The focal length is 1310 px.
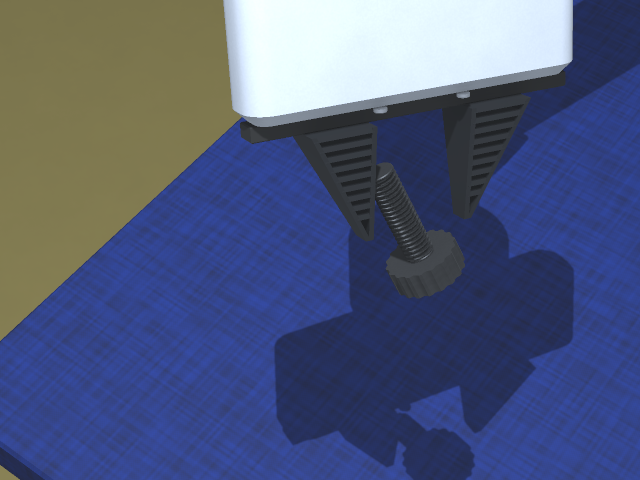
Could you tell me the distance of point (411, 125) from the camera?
796 mm

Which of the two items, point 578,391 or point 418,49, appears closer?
point 418,49

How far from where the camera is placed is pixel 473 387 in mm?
678

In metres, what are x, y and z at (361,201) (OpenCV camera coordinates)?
(0.015, -0.014, 0.477)

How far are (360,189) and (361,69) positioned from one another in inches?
1.90

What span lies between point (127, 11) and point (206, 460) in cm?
152.7

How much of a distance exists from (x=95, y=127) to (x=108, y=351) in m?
1.27

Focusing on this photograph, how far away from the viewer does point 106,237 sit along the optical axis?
1.79 meters

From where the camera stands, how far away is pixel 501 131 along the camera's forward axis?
49.1 cm

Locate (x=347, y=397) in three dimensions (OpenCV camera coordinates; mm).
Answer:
(14, 81, 674)

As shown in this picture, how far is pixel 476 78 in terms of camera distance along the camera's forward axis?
471 millimetres

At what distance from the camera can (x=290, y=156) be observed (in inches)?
30.72

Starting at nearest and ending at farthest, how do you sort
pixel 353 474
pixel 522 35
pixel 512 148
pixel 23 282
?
1. pixel 522 35
2. pixel 353 474
3. pixel 512 148
4. pixel 23 282

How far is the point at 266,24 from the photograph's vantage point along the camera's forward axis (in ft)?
1.41

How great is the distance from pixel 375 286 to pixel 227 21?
0.30 m

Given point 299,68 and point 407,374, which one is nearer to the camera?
point 299,68

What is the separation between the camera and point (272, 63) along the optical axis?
1.428 ft
